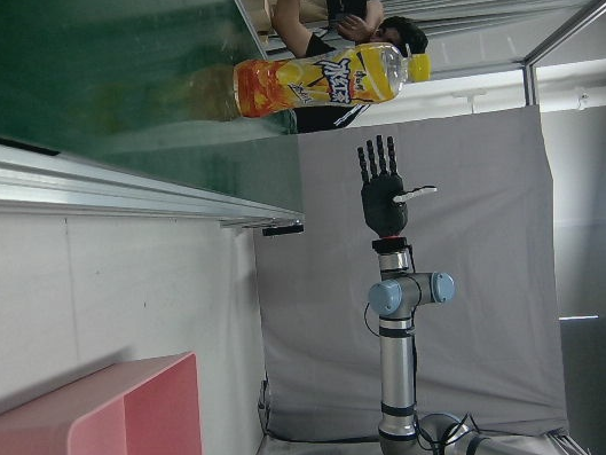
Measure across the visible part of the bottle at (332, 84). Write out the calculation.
Physical span ≈ 5.9 cm
Opposite edges: (329, 52), (335, 105)
Apparent span = √((335 - 329)² + (105 - 52)²) = 53 px
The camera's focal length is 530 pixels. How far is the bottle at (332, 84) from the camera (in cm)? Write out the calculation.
Depth = focal length × physical span / apparent span = 530 × 5.9 / 53 = 59.0 cm
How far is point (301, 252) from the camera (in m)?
1.72
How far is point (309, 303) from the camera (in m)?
1.72
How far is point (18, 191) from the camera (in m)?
0.19
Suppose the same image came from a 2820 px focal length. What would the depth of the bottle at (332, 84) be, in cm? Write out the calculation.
Depth = focal length × physical span / apparent span = 2820 × 5.9 / 53 = 313.9 cm
